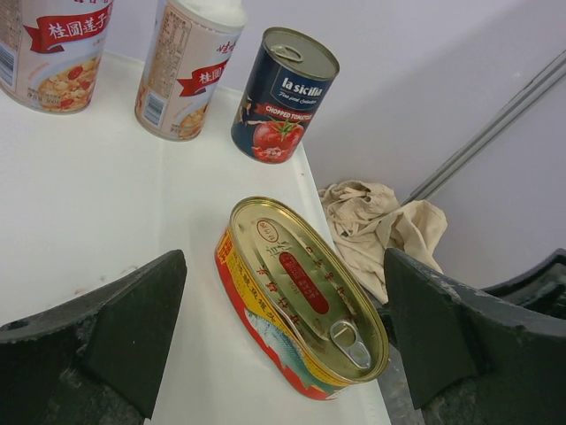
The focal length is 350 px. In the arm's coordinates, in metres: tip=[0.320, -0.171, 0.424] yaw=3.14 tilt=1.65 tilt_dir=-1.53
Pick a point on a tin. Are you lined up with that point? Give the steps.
Tin: at (295, 297)
Going straight down, the gripper lands at: (204, 349)
Error right in the image ≈ 0.044 m
Error up in the image ≈ 0.027 m
Image right, in the arm's axes = (cos(yaw), sin(yaw)) = (cos(3.14), sin(3.14)) = (-1.000, 0.002)
Image up, in the arm's axes = (-sin(yaw), cos(yaw)) = (-0.002, -1.000)
Move = error right × image right + error up × image up = 0.044 × (-1.000, 0.002) + 0.027 × (-0.002, -1.000) = (-0.044, -0.027) m
Goal = tip + move = (0.320, -0.171) + (-0.044, -0.027) = (0.276, -0.198) m
Distance to move = √((-0.044)² + (-0.027)²) = 0.052 m
Lined up (within 0.02 m)? 0.052 ≥ 0.02, so no
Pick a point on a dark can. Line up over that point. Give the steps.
Dark can: at (295, 70)
Going straight down, the gripper lands at: (204, 349)
Error right in the image ≈ 0.011 m
Error up in the image ≈ 0.196 m
Image right, in the arm's axes = (cos(yaw), sin(yaw)) = (cos(3.14), sin(3.14)) = (-1.000, 0.002)
Image up, in the arm's axes = (-sin(yaw), cos(yaw)) = (-0.002, -1.000)
Move = error right × image right + error up × image up = 0.011 × (-1.000, 0.002) + 0.196 × (-0.002, -1.000) = (-0.011, -0.196) m
Goal = tip + move = (0.320, -0.171) + (-0.011, -0.196) = (0.309, -0.367) m
Distance to move = √((-0.011)² + (-0.196)²) = 0.196 m
Already lined up (within 0.02 m)? 0.196 ≥ 0.02, so no
